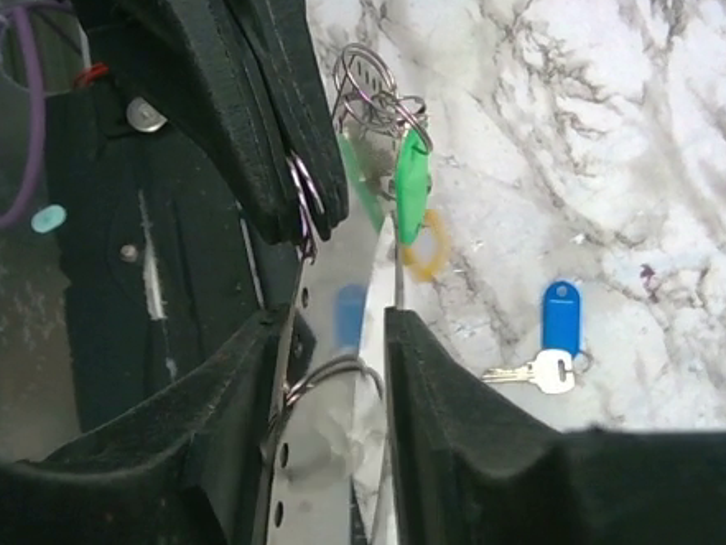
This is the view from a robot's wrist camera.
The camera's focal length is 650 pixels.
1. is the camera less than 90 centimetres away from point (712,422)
Yes
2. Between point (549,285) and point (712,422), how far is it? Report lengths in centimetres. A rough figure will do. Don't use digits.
Twelve centimetres
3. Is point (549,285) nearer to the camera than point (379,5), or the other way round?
Point (549,285)
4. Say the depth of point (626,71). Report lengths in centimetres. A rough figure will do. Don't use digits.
Forty-four centimetres
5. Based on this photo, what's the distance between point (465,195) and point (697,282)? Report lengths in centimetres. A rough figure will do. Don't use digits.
Fifteen centimetres
